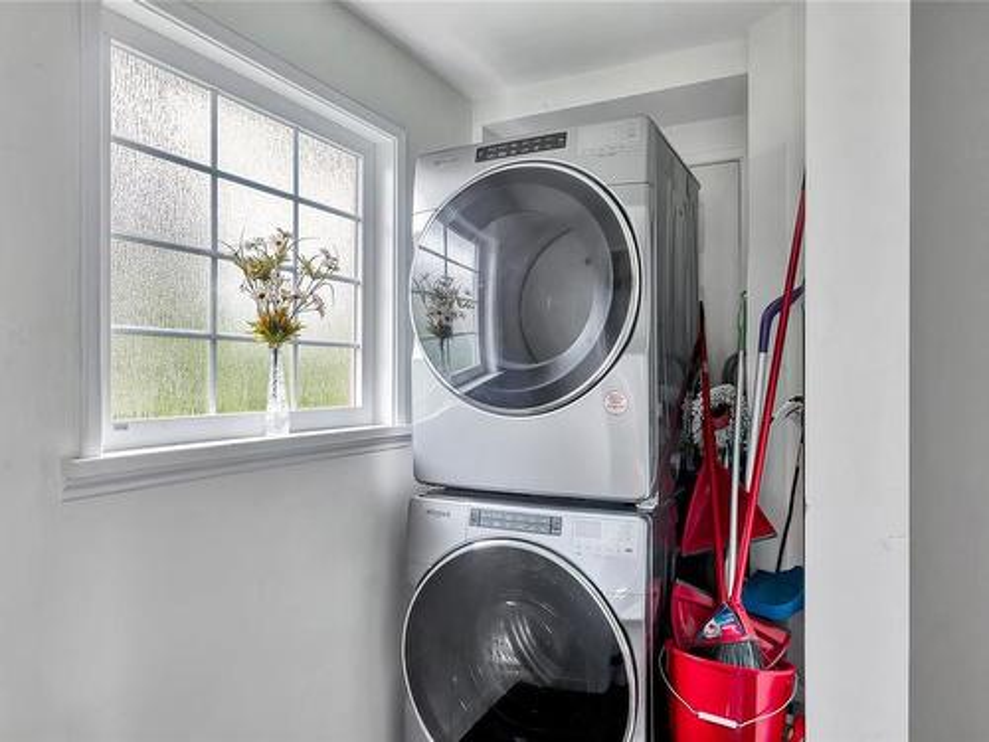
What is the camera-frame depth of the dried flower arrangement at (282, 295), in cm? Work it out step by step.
Edges: (256, 236), (290, 342)
True size parallel to the image plane: about 28.2 cm
Size in pixels = sqrt((290 - 256)^2 + (342 - 236)^2) = 111 px
Focal length: about 650 px
Distance = focal length * true size / size in pixels = 650 * 28.2 / 111 = 165.1 cm
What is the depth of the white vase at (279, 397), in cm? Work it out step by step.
Edges: (278, 347), (277, 435)
True size parallel to the image plane: about 22.1 cm
Size in pixels = sqrt((278 - 277)^2 + (435 - 347)^2) = 88 px
Distance = focal length * true size / size in pixels = 650 * 22.1 / 88 = 163.2 cm
